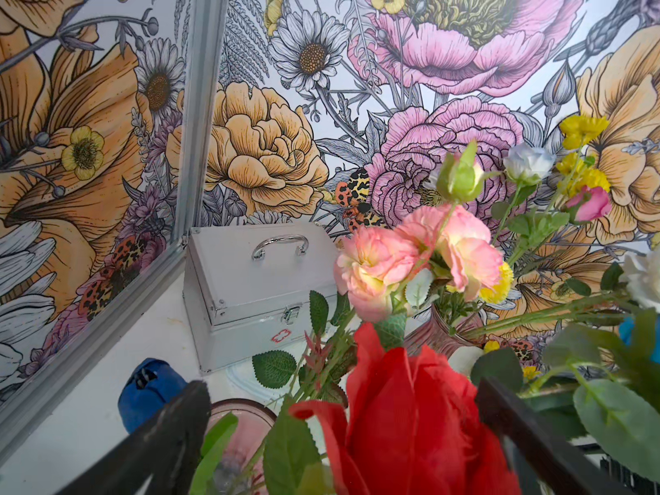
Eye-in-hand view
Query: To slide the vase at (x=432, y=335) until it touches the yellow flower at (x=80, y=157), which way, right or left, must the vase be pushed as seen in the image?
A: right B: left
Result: B
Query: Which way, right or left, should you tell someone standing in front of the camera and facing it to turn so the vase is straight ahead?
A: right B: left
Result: B
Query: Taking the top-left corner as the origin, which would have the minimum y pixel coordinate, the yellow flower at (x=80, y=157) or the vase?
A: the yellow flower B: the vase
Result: A
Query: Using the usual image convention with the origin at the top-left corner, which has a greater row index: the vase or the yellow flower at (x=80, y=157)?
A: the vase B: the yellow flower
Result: A
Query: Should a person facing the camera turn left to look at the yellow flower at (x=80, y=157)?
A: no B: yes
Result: A
